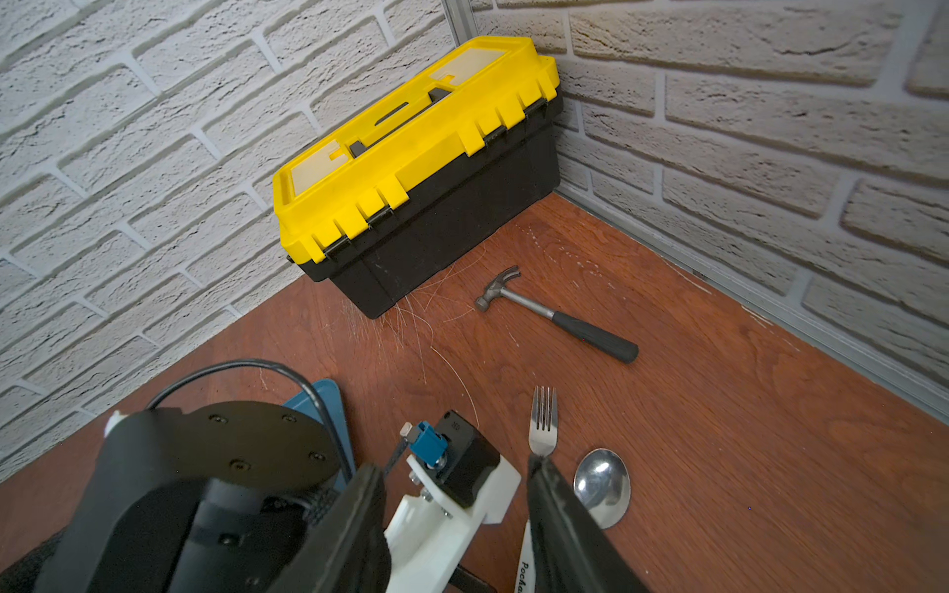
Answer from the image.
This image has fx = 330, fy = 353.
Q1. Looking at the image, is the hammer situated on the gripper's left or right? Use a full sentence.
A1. To grasp the hammer, the jaws have to slide right.

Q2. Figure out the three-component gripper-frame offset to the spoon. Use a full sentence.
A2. The TCP reaches the spoon after a tool-frame translation of 4.1 inches right, 5.6 inches down and 4.0 inches forward.

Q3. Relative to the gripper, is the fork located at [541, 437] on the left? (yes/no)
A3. no

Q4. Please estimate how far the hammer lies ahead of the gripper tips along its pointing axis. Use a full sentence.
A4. Counting only the direction the gripper points, the hammer is ahead of the jaw tips by 7.0 inches.

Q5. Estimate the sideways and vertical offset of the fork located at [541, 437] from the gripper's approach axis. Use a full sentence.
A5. To line the gripper up with the fork located at [541, 437] in its own frame, it should move 2.7 inches right and 5.6 inches down.

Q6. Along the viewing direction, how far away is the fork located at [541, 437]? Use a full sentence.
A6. From the viewpoint of this photo, the fork located at [541, 437] is 11.1 inches away.

